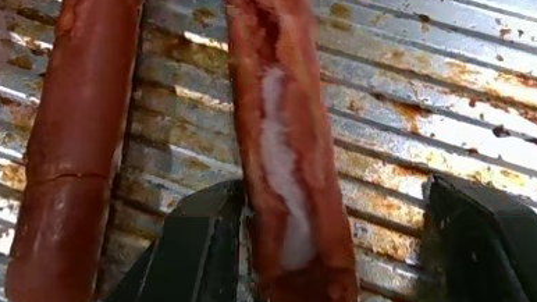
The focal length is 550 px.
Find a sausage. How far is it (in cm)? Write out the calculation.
Pixel: (74, 149)
Opposite edges: (44, 87), (128, 104)
Apparent size = √((128 − 44)² + (104 − 87)²) = 86 px
Actual size ≈ 1.6 cm
Depth = focal length × actual size / apparent size = 550 × 1.6 / 86 = 10.2 cm
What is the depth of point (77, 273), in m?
0.100
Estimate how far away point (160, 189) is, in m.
0.114
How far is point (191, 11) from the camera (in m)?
0.126
